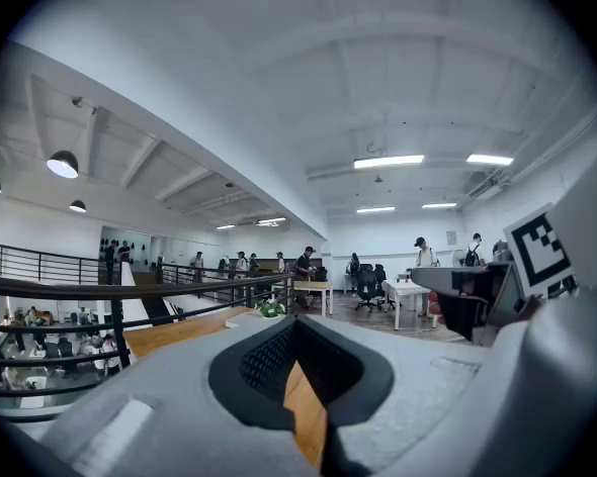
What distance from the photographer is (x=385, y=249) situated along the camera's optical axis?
5.626m

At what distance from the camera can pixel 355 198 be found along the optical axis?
16.746ft

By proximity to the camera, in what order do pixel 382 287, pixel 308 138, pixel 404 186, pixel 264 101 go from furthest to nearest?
pixel 404 186, pixel 382 287, pixel 308 138, pixel 264 101

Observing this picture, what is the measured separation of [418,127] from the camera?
215.7cm

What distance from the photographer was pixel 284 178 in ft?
8.949

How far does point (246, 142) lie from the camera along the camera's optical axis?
172.4cm

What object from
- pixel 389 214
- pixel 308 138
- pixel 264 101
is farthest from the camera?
pixel 389 214

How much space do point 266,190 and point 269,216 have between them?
4511 mm

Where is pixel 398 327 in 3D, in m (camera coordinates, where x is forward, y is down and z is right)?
(2.283, 1.640, 1.826)

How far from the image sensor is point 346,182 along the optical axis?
419.2 cm

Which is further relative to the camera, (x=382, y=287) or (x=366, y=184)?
(x=366, y=184)

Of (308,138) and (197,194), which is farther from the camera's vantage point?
(197,194)

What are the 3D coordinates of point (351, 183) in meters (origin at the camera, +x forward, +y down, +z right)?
(4.247, -1.629, 1.564)

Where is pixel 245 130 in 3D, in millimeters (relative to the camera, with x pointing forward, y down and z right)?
(1692, -1400, -685)

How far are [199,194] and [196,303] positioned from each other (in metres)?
3.763

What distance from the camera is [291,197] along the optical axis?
9.742ft

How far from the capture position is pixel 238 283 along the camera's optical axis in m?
1.605

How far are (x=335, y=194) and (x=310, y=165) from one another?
1.618 metres

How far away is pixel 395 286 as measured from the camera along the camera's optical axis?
2.510m

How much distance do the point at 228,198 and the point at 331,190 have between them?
353.7 cm

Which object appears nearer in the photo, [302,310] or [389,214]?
[302,310]

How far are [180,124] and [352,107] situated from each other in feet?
8.362

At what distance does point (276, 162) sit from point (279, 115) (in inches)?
34.90
